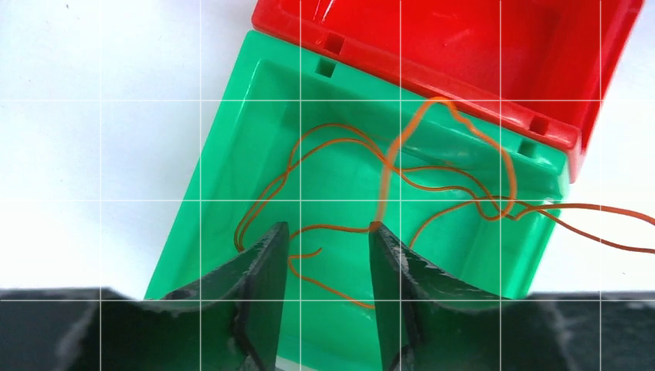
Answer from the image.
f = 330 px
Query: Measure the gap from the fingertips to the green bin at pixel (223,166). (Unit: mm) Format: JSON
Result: {"estimate_mm": 52}
